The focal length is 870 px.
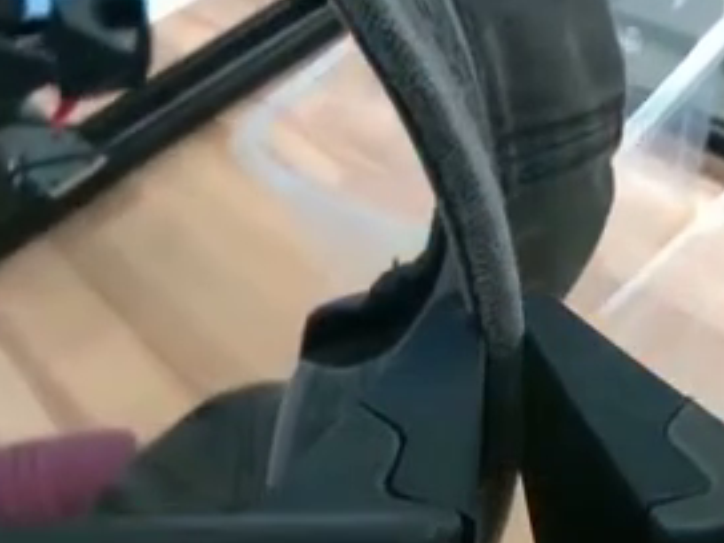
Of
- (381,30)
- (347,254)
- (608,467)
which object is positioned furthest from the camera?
(347,254)

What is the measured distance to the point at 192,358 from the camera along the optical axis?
1.856 ft

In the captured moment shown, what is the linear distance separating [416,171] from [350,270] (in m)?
0.102

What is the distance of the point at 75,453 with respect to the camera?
0.489 m

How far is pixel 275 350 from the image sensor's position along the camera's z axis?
1.816 feet

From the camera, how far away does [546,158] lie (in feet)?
0.400

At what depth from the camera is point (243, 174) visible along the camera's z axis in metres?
0.677

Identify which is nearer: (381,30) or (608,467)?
(608,467)

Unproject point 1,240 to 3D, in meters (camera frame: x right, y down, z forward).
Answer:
(-0.270, -0.025, 0.673)

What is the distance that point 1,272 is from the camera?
66.1 cm

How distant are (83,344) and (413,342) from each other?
0.540 meters

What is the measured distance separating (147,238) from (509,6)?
56.6 centimetres

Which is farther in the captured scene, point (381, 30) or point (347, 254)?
point (347, 254)

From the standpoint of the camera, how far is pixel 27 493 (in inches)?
18.67

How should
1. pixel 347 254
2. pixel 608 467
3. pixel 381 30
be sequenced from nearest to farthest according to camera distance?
pixel 608 467 < pixel 381 30 < pixel 347 254

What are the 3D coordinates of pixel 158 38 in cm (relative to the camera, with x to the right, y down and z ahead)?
(-19.5, -22.5, 83.4)

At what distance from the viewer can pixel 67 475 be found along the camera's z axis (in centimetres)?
47.9

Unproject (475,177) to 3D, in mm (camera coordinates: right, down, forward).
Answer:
(12, -10, 92)

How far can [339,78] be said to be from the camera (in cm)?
73.5

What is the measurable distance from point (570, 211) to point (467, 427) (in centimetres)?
6.5

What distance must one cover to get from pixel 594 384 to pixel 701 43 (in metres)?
0.415

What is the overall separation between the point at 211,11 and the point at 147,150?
0.671 feet

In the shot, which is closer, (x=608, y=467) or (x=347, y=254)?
(x=608, y=467)
